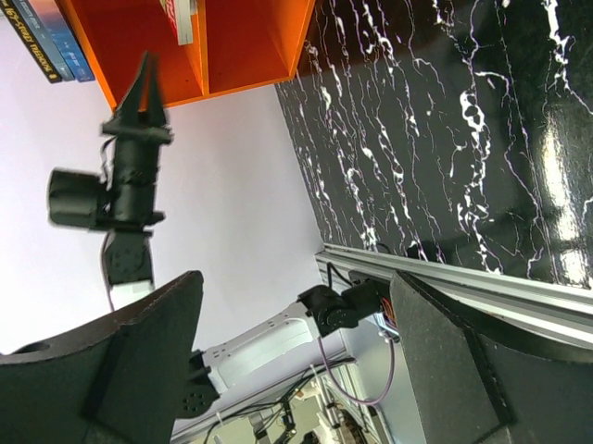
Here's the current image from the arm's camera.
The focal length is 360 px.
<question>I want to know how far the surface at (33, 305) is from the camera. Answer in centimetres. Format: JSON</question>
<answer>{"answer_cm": 79.4}</answer>
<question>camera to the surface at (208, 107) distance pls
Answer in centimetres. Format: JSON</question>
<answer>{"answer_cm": 88.2}</answer>
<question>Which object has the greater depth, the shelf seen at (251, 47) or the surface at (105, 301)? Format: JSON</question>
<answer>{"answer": "surface at (105, 301)"}</answer>
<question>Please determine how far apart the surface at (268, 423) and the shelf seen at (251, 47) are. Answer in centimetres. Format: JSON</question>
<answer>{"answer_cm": 90.7}</answer>
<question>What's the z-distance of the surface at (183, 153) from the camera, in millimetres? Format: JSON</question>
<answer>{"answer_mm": 871}</answer>
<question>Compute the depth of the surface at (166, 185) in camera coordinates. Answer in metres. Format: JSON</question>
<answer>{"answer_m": 0.863}</answer>
